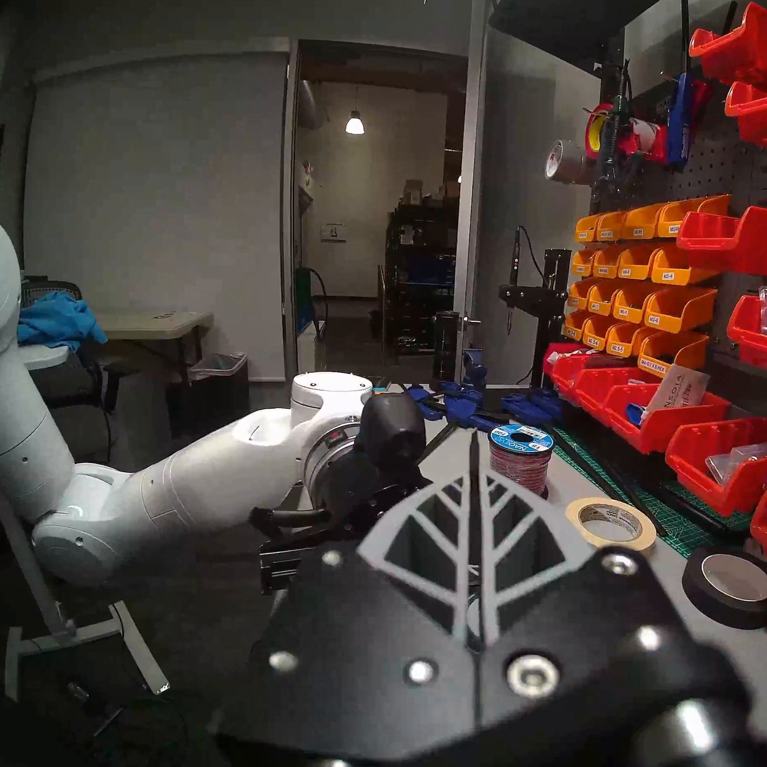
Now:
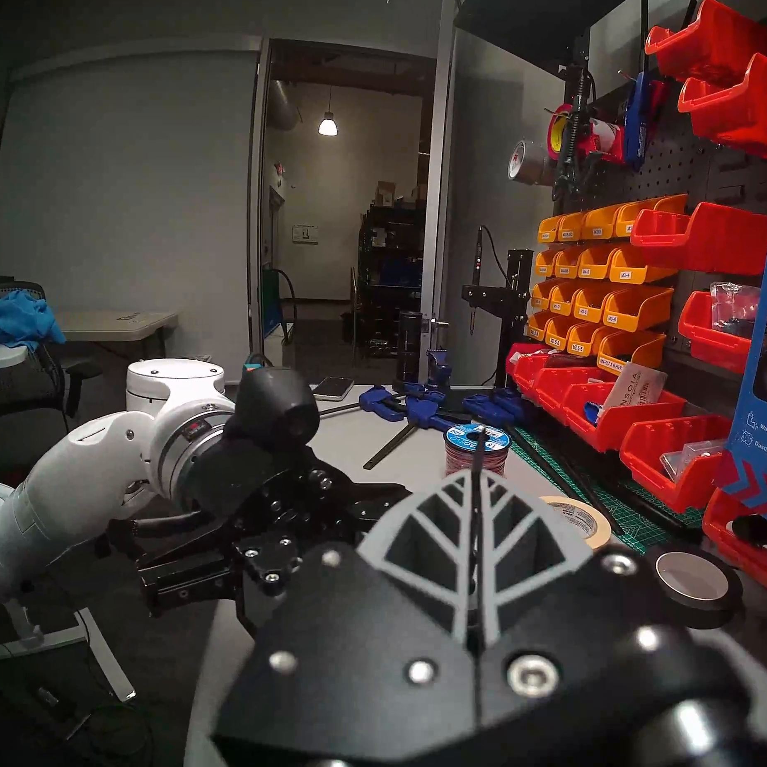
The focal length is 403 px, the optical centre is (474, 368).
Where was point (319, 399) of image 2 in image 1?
hidden
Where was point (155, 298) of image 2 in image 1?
[190, 298]
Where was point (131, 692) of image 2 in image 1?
[166, 685]
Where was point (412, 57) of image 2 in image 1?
[442, 55]
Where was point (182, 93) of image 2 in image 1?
[213, 94]
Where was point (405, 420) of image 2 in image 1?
[444, 420]
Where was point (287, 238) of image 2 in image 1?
[316, 237]
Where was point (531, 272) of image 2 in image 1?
[568, 271]
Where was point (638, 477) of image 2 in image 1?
[684, 479]
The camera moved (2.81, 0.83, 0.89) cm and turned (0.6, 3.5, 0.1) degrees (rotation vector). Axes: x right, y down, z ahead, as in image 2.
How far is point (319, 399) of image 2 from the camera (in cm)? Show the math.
Match in image 1: hidden, so can't triangulate
Depth by eye ≈ 91.7 cm
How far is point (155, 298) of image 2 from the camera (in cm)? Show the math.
Match in image 1: (190, 298)
Lens distortion: too large to triangulate
Depth by eye ≈ 219.6 cm
